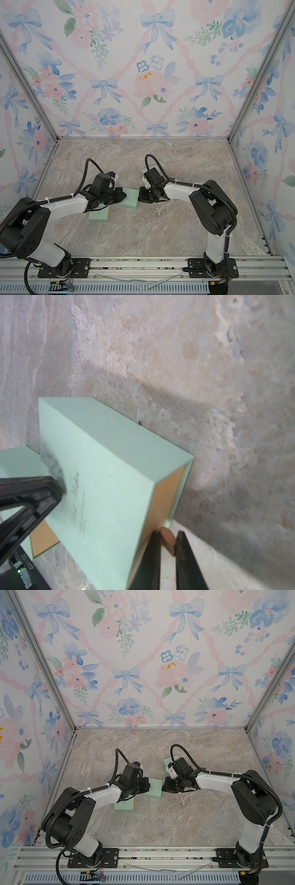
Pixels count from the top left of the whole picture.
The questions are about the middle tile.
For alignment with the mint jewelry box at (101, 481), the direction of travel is left.
